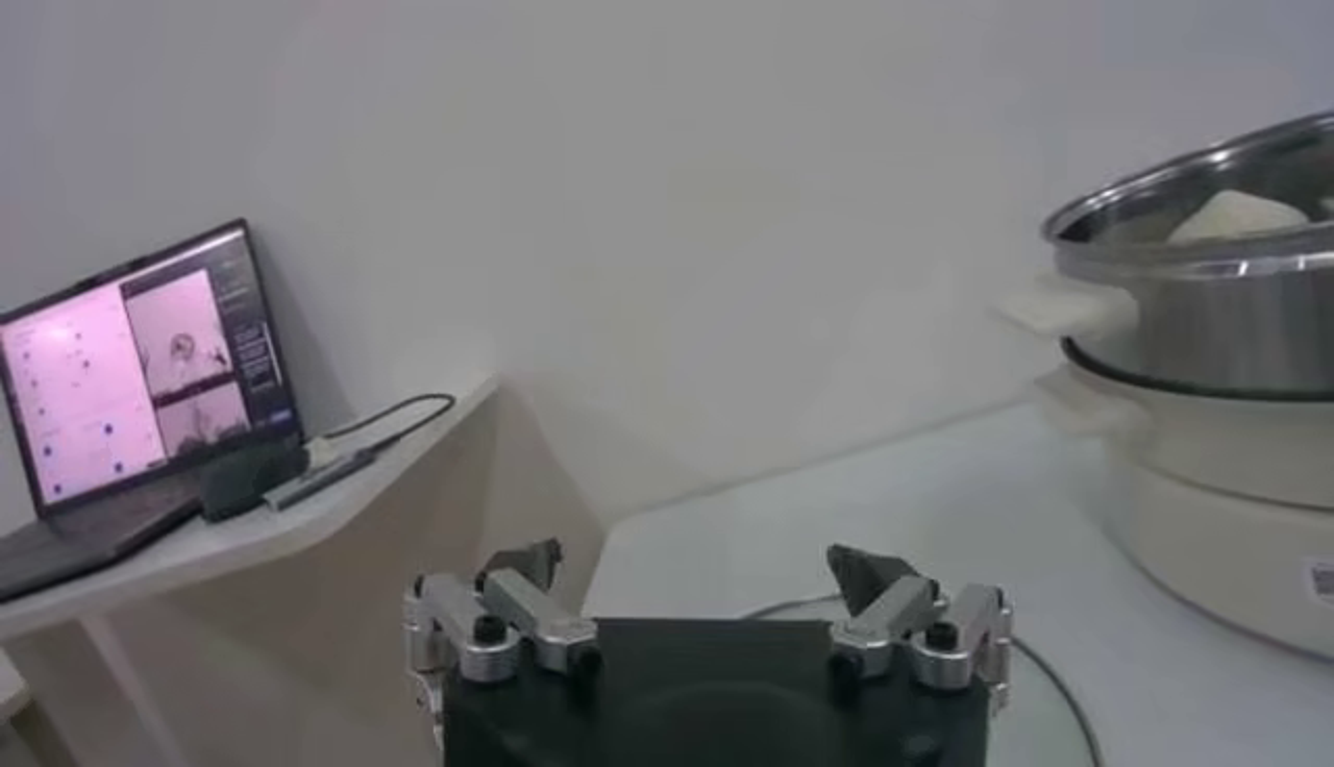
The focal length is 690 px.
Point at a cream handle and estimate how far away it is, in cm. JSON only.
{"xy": [1064, 307], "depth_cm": 35.2}
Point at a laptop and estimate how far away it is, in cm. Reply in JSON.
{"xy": [140, 357], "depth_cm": 75.3}
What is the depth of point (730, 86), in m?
0.652
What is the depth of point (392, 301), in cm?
74.7
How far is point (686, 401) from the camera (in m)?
0.742
